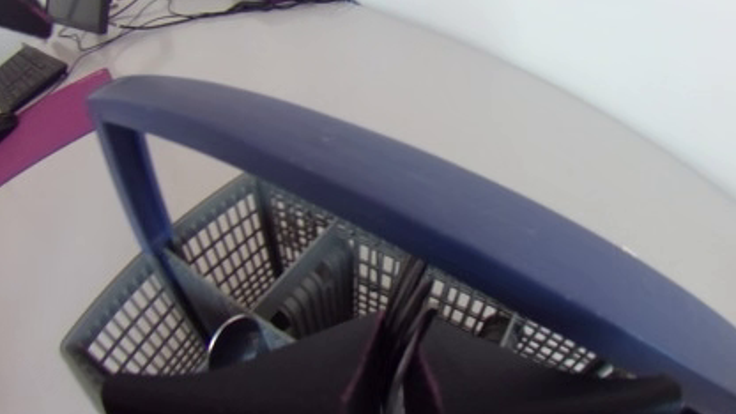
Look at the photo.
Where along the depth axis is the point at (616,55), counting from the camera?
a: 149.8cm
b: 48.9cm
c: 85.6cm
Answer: b: 48.9cm
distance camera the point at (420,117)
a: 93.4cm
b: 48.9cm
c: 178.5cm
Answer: b: 48.9cm
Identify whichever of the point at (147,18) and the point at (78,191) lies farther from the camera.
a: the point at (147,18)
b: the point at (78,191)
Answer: a: the point at (147,18)
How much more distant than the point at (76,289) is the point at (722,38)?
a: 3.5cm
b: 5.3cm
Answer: b: 5.3cm
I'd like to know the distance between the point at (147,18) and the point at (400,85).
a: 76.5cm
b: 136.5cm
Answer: a: 76.5cm
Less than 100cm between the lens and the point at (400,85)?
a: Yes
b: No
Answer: a: Yes
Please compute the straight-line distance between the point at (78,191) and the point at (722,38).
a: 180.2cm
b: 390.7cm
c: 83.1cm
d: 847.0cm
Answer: c: 83.1cm
